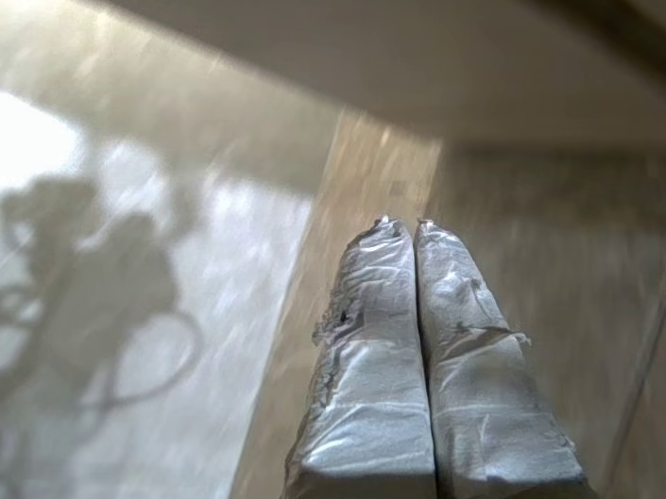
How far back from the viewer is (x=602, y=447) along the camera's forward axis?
319 mm

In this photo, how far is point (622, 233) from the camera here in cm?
33.5

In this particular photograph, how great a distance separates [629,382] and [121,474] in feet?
1.801

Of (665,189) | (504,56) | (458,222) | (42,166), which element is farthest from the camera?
(42,166)

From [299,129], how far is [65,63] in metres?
0.246

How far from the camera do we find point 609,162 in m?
0.349

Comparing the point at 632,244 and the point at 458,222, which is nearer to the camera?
the point at 632,244

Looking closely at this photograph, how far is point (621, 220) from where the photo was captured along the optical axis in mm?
336

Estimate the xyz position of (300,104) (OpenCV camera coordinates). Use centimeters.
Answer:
(-3.5, -16.4, 69.5)

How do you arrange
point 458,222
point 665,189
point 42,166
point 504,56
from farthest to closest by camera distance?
point 42,166, point 458,222, point 665,189, point 504,56

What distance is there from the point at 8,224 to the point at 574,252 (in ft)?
1.622

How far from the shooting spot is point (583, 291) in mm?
351

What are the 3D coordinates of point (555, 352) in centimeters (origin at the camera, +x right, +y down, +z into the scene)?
(13.6, 6.3, 36.1)

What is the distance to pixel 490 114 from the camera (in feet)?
1.079

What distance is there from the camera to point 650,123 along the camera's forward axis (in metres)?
0.276

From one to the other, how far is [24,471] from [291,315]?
31.4 centimetres

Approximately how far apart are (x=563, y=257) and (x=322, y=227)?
13.41 inches

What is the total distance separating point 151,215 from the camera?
633 millimetres

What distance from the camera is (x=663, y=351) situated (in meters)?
0.300

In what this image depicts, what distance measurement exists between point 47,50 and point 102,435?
386 mm

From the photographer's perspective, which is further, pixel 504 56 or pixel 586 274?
pixel 586 274

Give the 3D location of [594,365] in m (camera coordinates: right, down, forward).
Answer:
(0.149, 0.066, 0.335)
